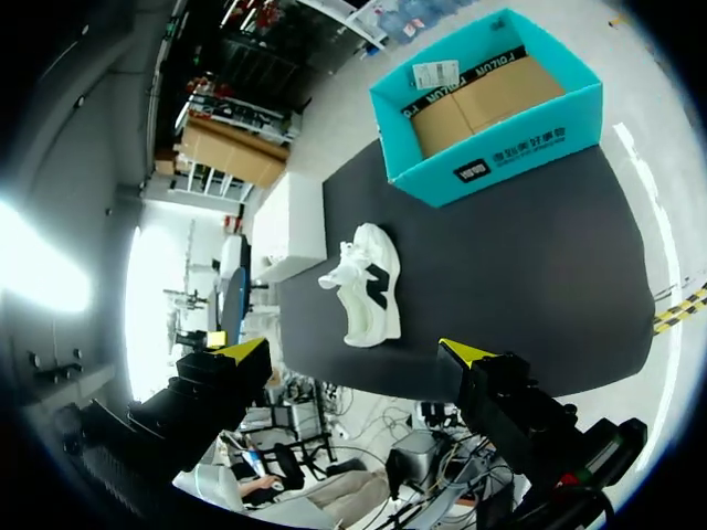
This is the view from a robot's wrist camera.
sensor-to-table @ 354,353 distance: 61.9 centimetres
depth of the shoe @ 365,287: 48.9 centimetres
range the surface at 322,225 to the shoe @ 365,287: 36.8 centimetres
closer one (the surface at 322,225, the surface at 355,91): The surface at 322,225
the surface at 399,456 z distance from camera: 88.0 centimetres
the surface at 245,180 camera range: 346.1 centimetres
